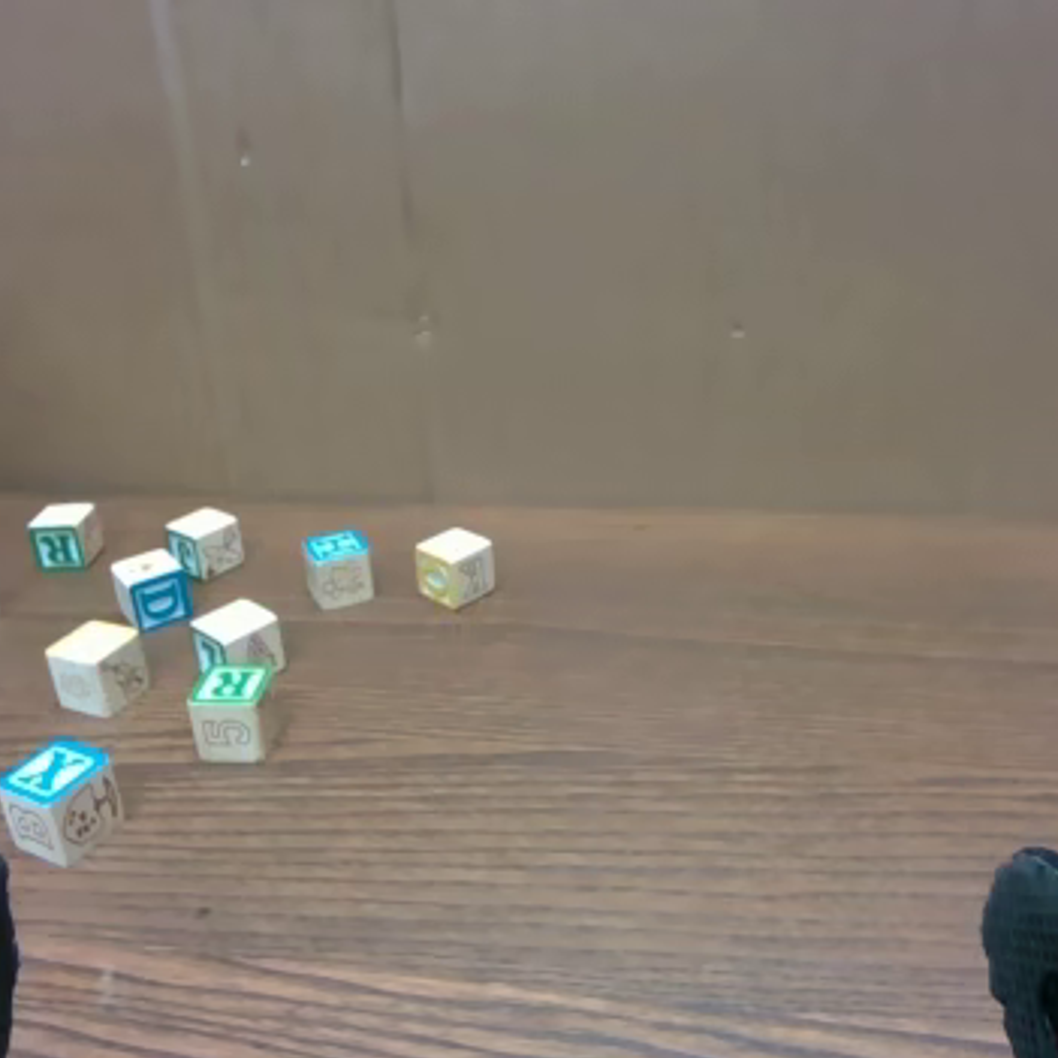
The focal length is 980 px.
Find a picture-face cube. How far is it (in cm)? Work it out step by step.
Pixel: (233, 724)
Opposite edges: (232, 667), (232, 761)
Size in the image = 761 − 667 = 94 px
Physical size ≈ 3.9 cm
Depth = focal length × physical size / size in the image = 980 × 3.9 / 94 = 40.7 cm
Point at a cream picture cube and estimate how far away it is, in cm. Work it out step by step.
Pixel: (97, 664)
Opposite edges: (84, 623), (113, 712)
Size in the image = √((113 − 84)² + (712 − 623)²) = 94 px
Physical size ≈ 4.4 cm
Depth = focal length × physical size / size in the image = 980 × 4.4 / 94 = 45.9 cm
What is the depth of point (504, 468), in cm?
63.9
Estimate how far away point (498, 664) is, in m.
0.47
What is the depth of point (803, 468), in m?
0.61
